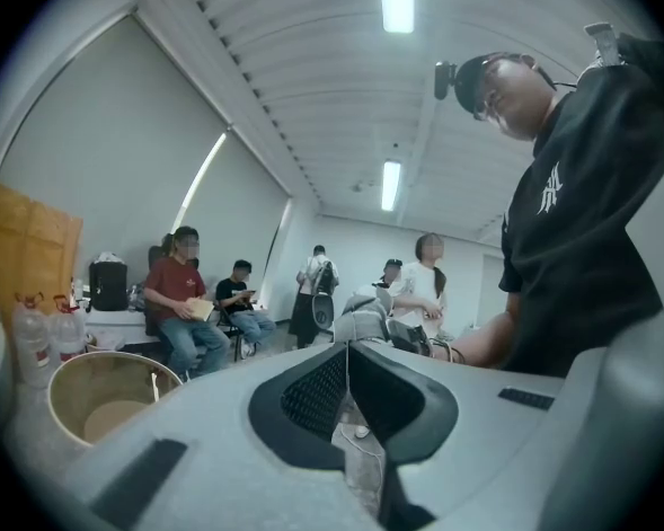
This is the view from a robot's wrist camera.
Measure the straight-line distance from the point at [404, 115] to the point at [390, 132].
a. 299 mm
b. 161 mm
a.
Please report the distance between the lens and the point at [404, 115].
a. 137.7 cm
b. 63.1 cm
a.
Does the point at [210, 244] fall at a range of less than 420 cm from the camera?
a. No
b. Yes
b.
